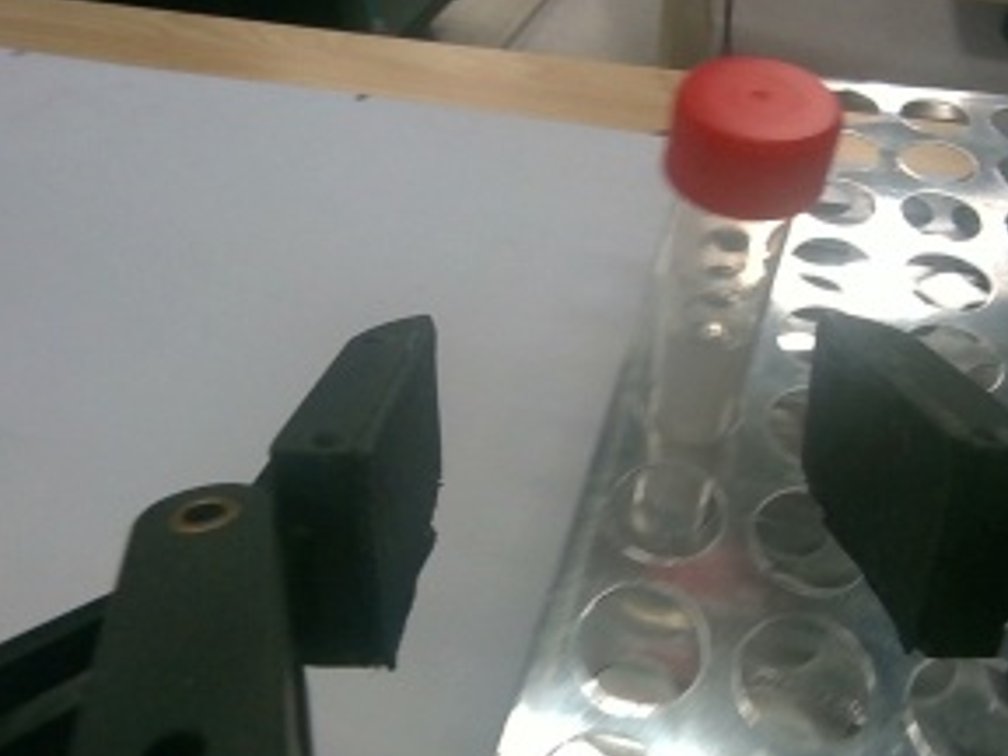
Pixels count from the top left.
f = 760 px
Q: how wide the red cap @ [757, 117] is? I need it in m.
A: 0.019 m
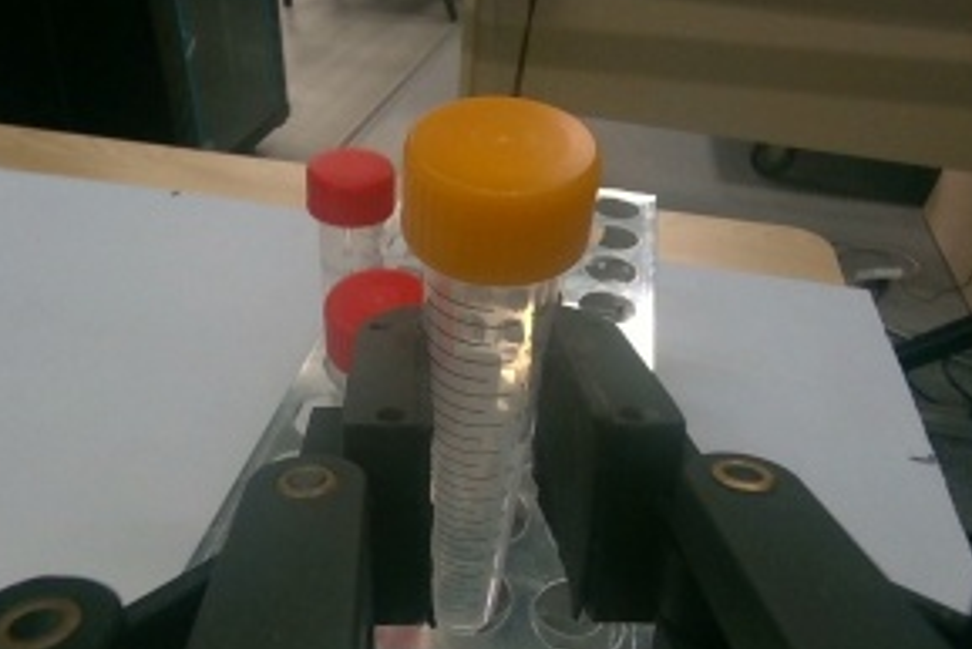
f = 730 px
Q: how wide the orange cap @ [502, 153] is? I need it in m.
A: 0.018 m
